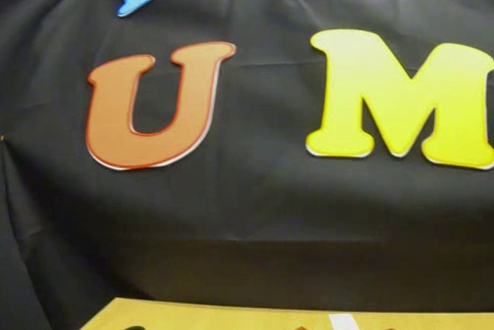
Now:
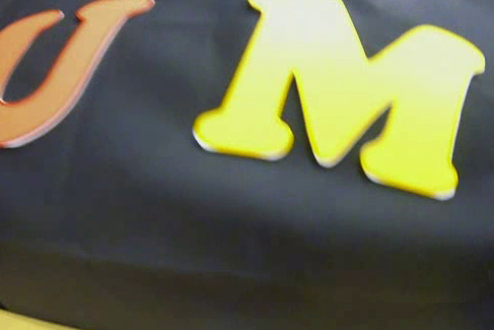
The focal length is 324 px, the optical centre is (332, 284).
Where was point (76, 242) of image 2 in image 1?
[219, 233]
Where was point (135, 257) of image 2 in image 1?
[270, 239]
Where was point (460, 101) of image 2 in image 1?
[483, 97]
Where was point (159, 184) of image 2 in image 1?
[282, 184]
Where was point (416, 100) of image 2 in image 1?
[451, 102]
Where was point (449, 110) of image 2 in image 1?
[477, 105]
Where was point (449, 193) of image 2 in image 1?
[491, 164]
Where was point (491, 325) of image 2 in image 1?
out of view
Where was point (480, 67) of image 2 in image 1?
[491, 67]
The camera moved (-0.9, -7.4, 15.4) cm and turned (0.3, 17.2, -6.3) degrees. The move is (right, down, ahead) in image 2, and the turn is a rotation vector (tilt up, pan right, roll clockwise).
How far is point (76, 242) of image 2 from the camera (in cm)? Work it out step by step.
Match in image 1: (219, 233)
Lens distortion: too large to triangulate
Depth ≈ 34.9 cm
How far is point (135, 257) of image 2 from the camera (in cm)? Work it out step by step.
Match in image 1: (270, 239)
Lens distortion: too large to triangulate
Depth ≈ 38.5 cm
